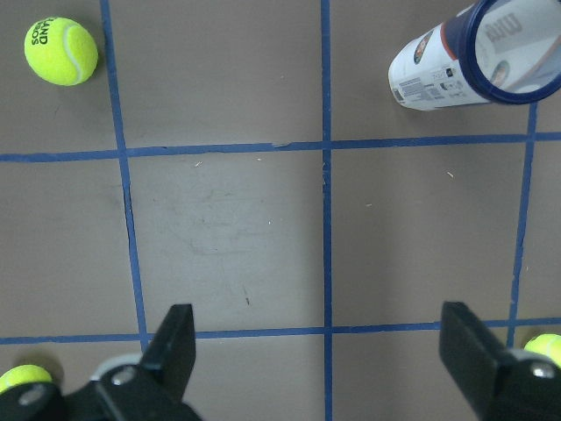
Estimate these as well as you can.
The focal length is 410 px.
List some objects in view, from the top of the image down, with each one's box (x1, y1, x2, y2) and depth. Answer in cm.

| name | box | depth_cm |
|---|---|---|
| white cylindrical container | [388, 0, 561, 111] | 34.1 |
| yellow tennis ball | [25, 17, 98, 86] | 39.5 |

